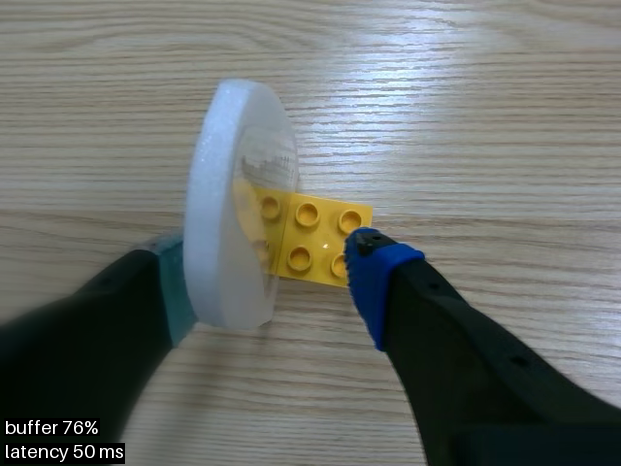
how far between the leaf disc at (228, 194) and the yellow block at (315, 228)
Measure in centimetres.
6.5 cm
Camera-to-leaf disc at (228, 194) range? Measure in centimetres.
9.2 cm
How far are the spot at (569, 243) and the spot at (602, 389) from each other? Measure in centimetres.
6.0 cm
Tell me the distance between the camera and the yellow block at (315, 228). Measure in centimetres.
15.3 cm
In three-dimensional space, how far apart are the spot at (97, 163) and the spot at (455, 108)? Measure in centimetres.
16.5 cm
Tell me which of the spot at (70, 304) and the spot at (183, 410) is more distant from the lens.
the spot at (183, 410)
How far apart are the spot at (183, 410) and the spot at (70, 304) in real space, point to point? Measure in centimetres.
11.6 cm
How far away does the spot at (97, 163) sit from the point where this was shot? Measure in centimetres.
17.3 cm
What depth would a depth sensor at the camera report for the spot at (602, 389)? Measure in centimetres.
15.2 cm
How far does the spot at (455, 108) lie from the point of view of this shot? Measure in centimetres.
17.0 cm
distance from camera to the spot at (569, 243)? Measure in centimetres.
16.0 cm
